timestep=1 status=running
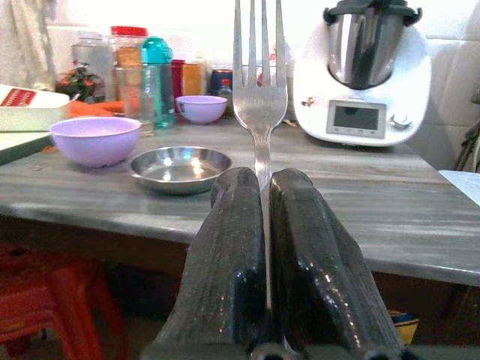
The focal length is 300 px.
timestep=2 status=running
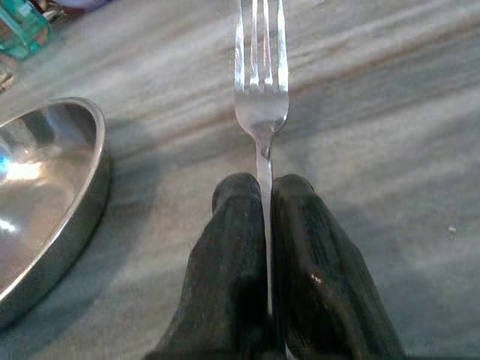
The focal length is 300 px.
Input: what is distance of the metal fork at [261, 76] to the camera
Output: 0.143 metres
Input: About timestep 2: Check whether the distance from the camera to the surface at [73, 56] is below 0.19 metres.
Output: no
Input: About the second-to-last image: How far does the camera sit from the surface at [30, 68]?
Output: 1.037 metres
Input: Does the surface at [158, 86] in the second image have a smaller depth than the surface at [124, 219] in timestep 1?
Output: yes
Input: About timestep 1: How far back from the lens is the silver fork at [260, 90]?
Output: 0.123 metres
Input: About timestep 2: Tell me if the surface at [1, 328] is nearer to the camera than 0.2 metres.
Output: yes
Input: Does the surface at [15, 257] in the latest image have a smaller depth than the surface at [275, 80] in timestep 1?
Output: no
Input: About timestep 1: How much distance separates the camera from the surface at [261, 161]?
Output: 0.111 metres
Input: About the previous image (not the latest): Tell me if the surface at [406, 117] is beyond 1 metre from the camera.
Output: no
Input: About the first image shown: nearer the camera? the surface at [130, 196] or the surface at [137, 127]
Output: the surface at [130, 196]
